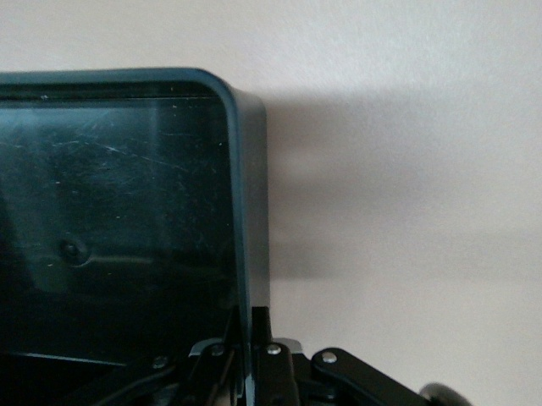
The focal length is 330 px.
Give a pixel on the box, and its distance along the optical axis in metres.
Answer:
(118, 221), 0.217 metres

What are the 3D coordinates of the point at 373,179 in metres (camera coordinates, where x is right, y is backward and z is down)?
(0.060, -0.194, -0.015)

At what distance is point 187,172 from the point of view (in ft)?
0.658

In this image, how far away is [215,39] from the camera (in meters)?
0.181

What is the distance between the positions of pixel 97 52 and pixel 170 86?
3.37 inches

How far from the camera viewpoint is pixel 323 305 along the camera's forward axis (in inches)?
8.82

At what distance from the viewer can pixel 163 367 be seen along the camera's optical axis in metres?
0.106

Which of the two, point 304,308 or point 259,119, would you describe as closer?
point 259,119

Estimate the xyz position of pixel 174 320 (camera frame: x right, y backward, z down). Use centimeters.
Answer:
(-7.1, -23.4, 8.3)

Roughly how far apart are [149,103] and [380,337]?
0.213 metres

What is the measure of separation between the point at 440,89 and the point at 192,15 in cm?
14.1

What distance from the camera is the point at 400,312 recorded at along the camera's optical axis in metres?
0.218

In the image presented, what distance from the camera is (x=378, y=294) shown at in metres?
0.216

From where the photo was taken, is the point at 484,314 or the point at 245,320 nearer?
the point at 245,320

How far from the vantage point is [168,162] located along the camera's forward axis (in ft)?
0.656

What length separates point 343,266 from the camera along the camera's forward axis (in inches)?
8.39

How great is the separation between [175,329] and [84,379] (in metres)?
0.077
